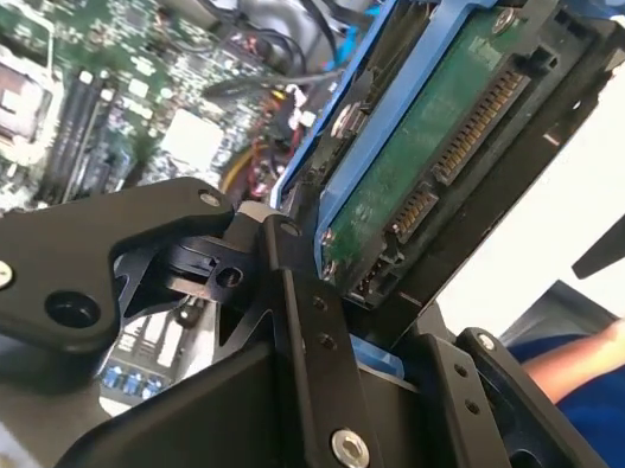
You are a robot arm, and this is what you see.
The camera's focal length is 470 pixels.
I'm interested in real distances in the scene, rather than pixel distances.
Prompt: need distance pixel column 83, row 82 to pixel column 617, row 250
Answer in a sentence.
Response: I get 28.9 inches.

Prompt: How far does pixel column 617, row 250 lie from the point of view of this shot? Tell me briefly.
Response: 27.2 inches from the camera.

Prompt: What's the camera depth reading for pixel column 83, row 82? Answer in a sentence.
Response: It's about 16.6 inches away.

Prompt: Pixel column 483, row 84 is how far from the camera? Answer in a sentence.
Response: I'd say 3.5 inches.

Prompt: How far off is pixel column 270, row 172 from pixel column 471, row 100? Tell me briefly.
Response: Approximately 12.6 inches.

